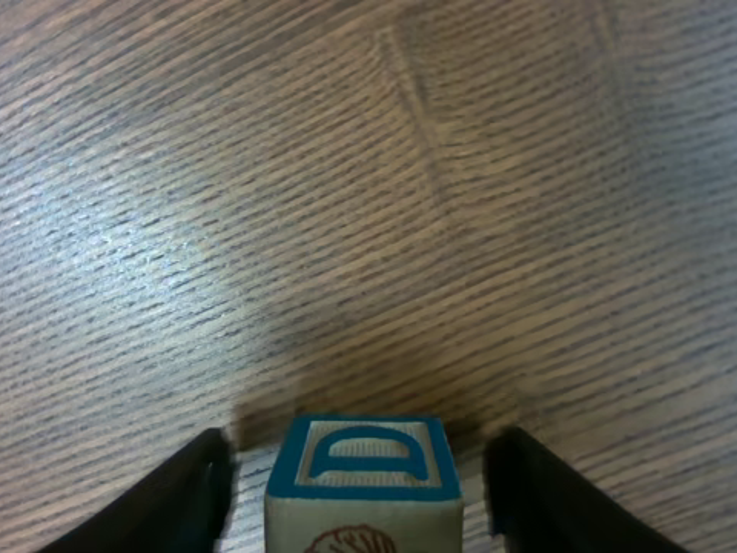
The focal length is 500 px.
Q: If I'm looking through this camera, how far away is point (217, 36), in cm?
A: Around 9 centimeters
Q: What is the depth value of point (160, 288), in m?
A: Around 0.10 meters
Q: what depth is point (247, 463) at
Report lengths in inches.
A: Around 4 inches
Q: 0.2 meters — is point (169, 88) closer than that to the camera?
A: Yes
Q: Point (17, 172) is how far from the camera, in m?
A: Around 0.10 meters
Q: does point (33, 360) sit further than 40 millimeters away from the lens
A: Yes
